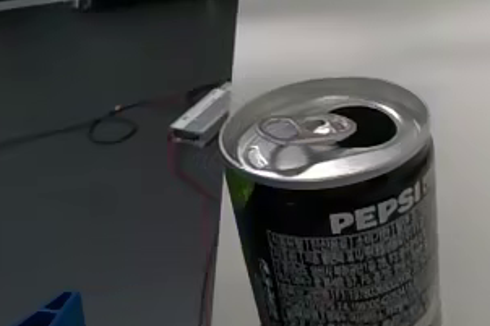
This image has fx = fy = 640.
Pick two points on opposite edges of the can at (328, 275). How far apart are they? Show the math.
Physical span ~ 4.8 cm
Opposite edges: (252, 286), (437, 260)
Span in the image = sqrt((437 - 252)**2 + (286 - 260)**2) = 187 px
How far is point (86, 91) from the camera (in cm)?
251.8
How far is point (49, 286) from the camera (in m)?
1.514
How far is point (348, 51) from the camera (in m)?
0.463
